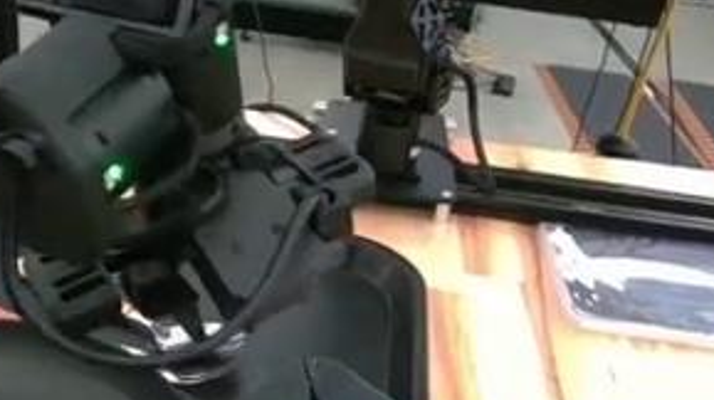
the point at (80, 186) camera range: 27.4 centimeters.
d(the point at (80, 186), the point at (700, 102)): 396.6 centimeters.
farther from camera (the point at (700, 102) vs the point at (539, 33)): The point at (539, 33).
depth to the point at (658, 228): 73.2 centimeters.
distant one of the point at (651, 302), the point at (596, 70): The point at (596, 70).
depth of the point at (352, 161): 41.8 centimeters.
